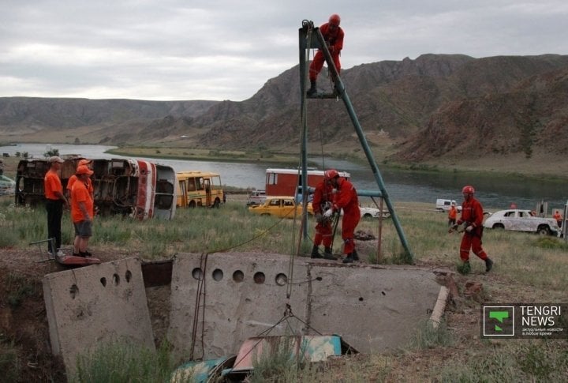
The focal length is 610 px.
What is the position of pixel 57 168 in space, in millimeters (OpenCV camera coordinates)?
(-3538, -358, 9500)

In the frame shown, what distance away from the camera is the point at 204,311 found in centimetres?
997

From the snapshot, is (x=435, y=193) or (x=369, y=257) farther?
(x=435, y=193)

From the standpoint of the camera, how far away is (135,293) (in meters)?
9.70

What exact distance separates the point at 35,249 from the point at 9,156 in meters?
76.2

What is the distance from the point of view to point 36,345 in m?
8.27

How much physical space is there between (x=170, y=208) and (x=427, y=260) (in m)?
10.1

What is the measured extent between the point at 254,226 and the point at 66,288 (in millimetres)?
9064

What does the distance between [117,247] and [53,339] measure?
3363 millimetres

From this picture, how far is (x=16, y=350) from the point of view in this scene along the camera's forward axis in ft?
26.2

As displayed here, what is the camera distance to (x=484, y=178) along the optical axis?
78562mm

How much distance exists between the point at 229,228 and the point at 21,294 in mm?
7516

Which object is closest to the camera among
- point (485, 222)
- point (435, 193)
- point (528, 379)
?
point (528, 379)

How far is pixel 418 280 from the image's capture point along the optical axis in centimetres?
955

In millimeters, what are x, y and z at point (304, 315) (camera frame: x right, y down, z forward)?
(338, 2004, 9820)

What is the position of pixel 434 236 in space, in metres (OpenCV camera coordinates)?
(4.51, 1.35, 18.22)

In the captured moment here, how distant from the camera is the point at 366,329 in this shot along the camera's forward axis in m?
9.52

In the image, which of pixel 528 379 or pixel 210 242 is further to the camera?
pixel 210 242

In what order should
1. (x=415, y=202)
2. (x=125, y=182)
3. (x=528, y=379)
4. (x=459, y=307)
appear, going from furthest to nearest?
1. (x=415, y=202)
2. (x=125, y=182)
3. (x=459, y=307)
4. (x=528, y=379)

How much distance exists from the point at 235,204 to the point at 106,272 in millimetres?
24857

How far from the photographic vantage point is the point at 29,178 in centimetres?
2042

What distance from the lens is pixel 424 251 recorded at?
548 inches
